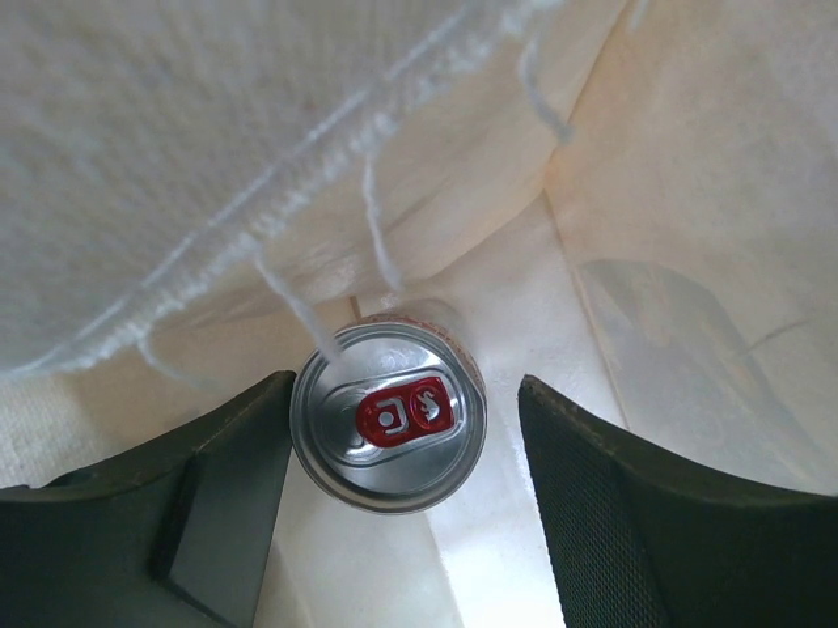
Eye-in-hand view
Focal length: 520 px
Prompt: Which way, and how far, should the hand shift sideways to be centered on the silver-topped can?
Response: 0.4 cm to the left

